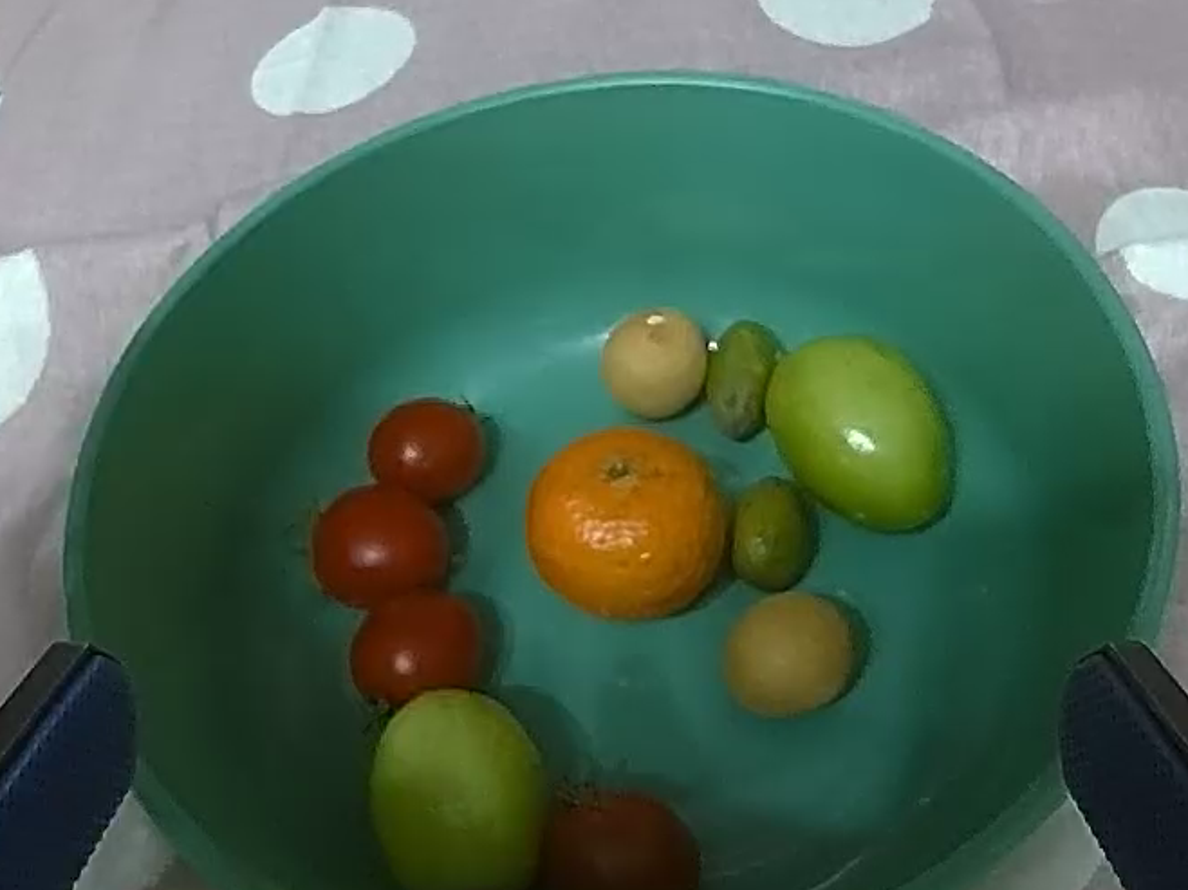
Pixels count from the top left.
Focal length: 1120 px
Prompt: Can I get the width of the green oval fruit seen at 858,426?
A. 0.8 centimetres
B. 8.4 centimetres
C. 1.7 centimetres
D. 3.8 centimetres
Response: D

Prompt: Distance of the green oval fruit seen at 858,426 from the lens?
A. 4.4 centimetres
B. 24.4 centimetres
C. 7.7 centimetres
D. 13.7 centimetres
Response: B

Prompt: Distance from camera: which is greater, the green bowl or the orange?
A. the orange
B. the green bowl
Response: B

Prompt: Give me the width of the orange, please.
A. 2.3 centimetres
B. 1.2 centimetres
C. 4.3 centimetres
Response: C

